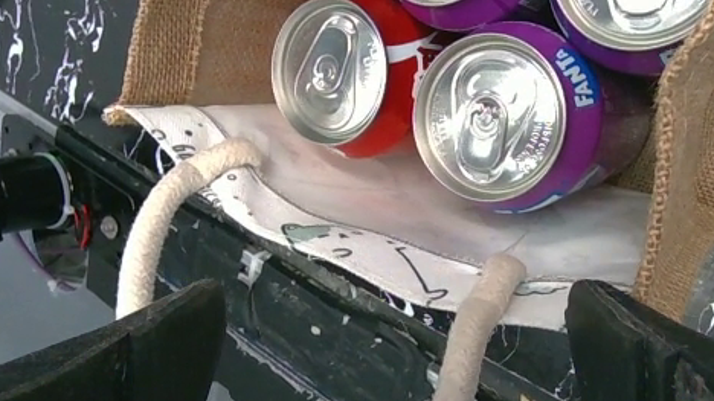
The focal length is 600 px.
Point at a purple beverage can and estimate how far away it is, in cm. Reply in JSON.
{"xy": [522, 125], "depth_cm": 18.9}
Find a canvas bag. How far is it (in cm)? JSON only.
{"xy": [212, 11], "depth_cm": 23.1}
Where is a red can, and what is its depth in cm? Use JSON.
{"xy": [353, 55], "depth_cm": 21.4}
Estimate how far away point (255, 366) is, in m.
0.435
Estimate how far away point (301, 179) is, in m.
0.232
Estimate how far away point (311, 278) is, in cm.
40.2
